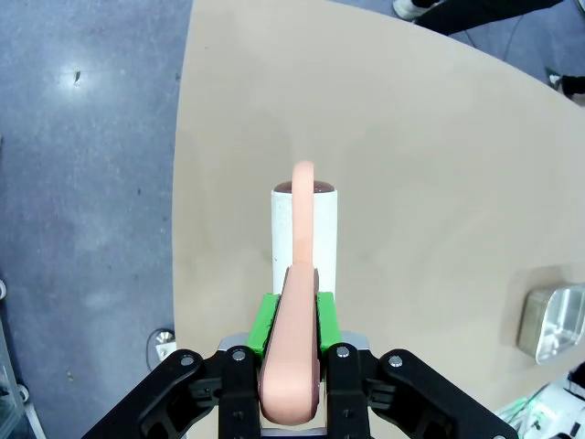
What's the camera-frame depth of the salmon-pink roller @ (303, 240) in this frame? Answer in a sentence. Measured from the camera, the salmon-pink roller @ (303, 240) is 17.1 cm away.
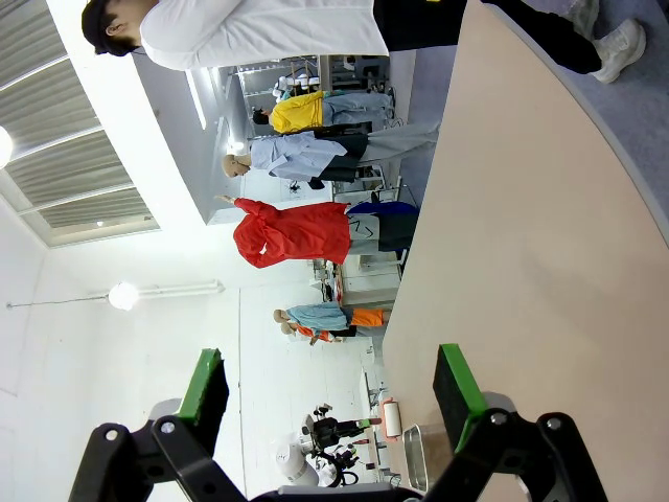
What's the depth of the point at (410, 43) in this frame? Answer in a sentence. Measured from the camera, the point at (410, 43) is 87.0 cm away.
